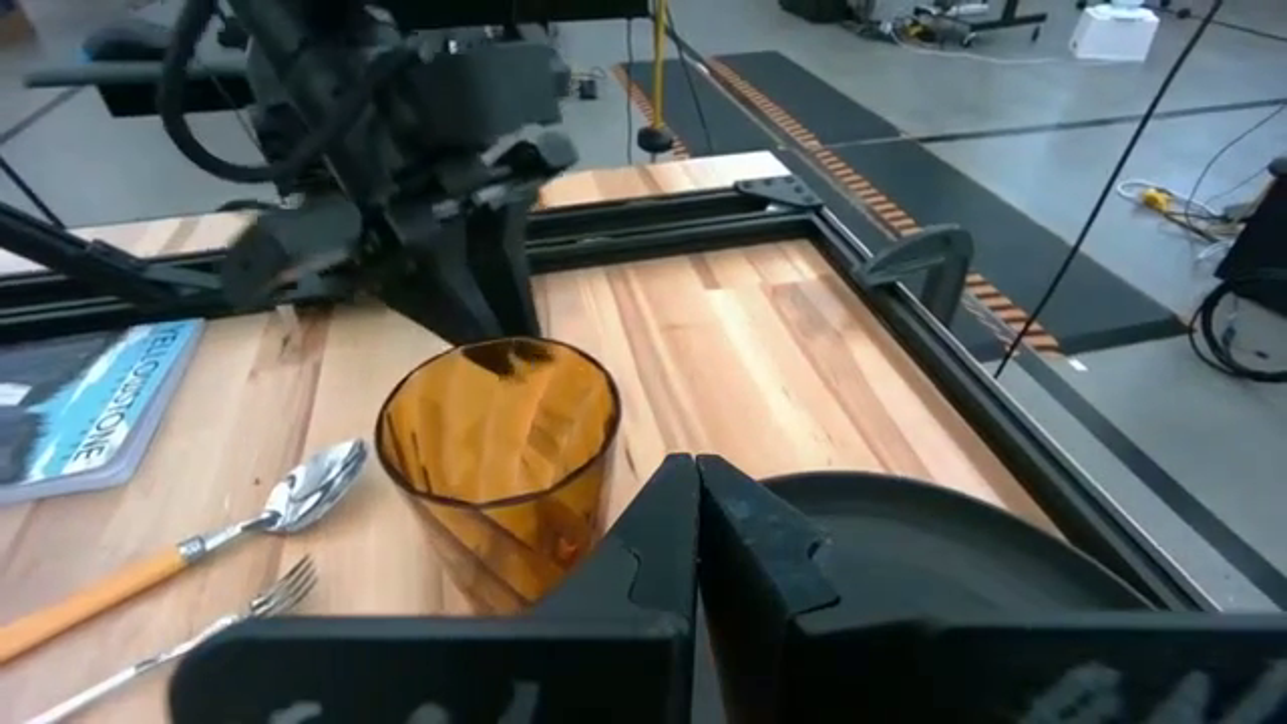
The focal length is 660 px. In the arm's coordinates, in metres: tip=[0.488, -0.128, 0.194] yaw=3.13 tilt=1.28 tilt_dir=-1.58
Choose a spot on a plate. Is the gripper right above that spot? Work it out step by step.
Plate: at (946, 531)
Where the gripper would land: below the picture
Gap right in the picture ≈ 0.135 m
Gap up in the picture ≈ 0.123 m
Picture right, in the arm's axes = (cos(yaw), sin(yaw)) = (cos(3.13), sin(3.13)) = (-1.000, 0.012)
Picture up, in the arm's axes = (-sin(yaw), cos(yaw)) = (-0.012, -1.000)
Move = gap right × picture right + gap up × picture up = 0.135 × (-1.000, 0.012) + 0.123 × (-0.012, -1.000) = (-0.136, -0.121) m
Goal = tip + move = (0.488, -0.128) + (-0.136, -0.121) = (0.352, -0.249) m
Distance to move = √((-0.136)² + (-0.121)²) = 0.182 m
Lined up (within 0.02 m)? 0.182 ≥ 0.02, so no
